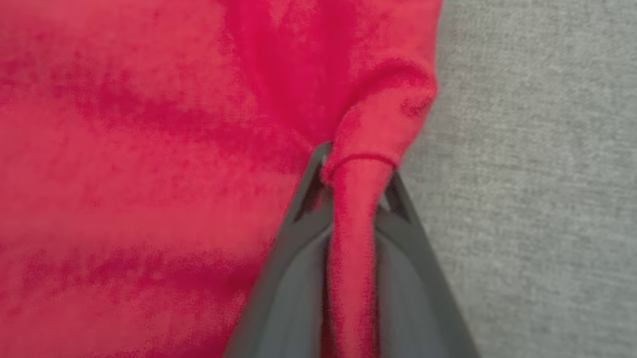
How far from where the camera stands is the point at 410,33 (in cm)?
9.2

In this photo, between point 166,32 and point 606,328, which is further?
point 166,32

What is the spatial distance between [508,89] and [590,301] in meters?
0.05

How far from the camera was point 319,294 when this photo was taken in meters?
0.07

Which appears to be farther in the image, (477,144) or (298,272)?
(477,144)

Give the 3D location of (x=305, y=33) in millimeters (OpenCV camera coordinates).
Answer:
(-3, -36, 109)

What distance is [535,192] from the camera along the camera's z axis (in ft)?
0.33

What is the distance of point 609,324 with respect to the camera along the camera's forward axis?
0.09 metres

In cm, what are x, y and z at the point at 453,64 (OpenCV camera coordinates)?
(3.6, -3.1, 11.7)

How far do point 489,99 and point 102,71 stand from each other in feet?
0.32

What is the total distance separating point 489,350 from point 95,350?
76mm

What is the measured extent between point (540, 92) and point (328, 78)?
0.178ft

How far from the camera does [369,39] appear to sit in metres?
0.10

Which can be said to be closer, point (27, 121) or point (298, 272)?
point (298, 272)

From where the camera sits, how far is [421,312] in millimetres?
65

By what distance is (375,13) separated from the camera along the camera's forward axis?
0.10m

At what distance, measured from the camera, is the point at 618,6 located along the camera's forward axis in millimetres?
120

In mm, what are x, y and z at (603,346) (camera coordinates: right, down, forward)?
(54, 32, 88)

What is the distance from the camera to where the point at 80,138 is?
0.354 feet

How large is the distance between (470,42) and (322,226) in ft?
0.24

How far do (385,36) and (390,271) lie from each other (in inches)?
1.97
